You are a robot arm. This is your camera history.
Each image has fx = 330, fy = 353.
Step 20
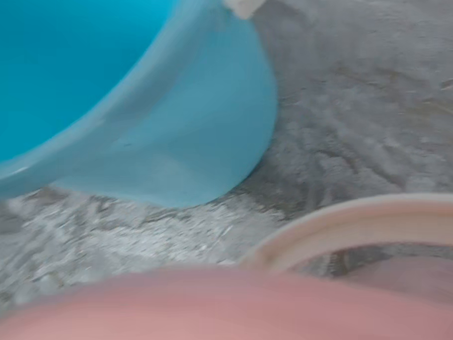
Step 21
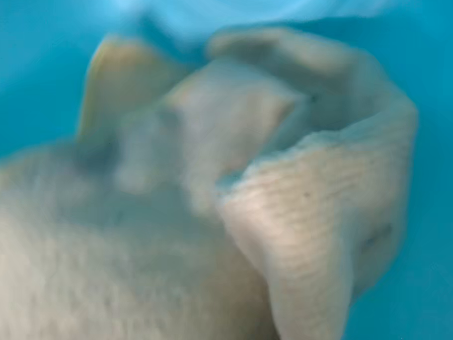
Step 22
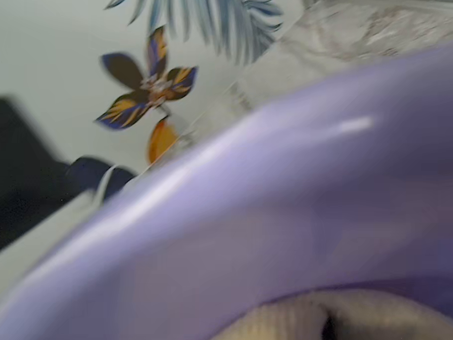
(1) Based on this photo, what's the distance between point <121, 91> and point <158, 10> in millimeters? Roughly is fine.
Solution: 102 mm
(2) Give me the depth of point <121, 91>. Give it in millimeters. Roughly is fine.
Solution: 436 mm
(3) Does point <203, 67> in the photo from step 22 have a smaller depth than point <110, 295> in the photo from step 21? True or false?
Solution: false
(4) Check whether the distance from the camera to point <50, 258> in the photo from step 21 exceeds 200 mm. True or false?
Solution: false
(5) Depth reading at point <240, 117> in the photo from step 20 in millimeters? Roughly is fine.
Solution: 238 mm
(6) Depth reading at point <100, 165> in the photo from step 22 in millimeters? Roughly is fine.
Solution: 443 mm
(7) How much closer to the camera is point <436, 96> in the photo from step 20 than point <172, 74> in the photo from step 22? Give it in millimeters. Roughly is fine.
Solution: 211 mm
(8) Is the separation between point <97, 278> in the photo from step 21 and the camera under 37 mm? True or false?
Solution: false
